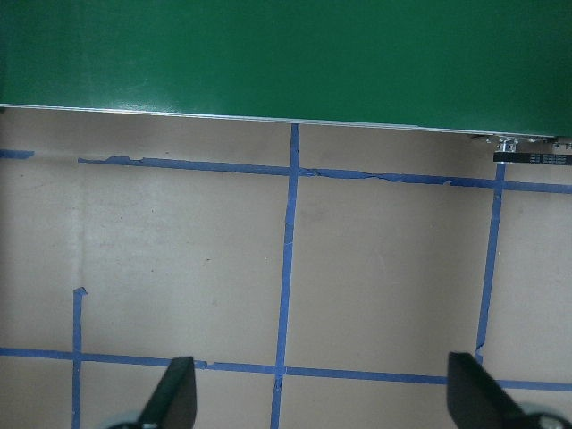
<question>How far apart are the spot at pixel (167, 317) and the spot at pixel (261, 175) in real space, point to point?
A. 0.207 metres B. 0.129 metres</question>
<answer>A</answer>
<question>How far does the spot at pixel (167, 317) lie from the point of view of this shot?
A. 0.843 metres B. 0.502 metres C. 1.417 metres D. 2.382 metres</question>
<answer>B</answer>
<question>camera to the spot at pixel (19, 36) distance pls
A. 0.844 metres B. 0.400 metres C. 0.190 metres D. 1.779 metres</question>
<answer>B</answer>
<question>Of the spot at pixel (493, 23) and the spot at pixel (261, 175), which is a longer way from the camera?
A. the spot at pixel (261, 175) B. the spot at pixel (493, 23)</question>
<answer>A</answer>
<question>Is it the case that the spot at pixel (544, 66) is closer to the camera than the spot at pixel (318, 288)?
A. No B. Yes</question>
<answer>B</answer>
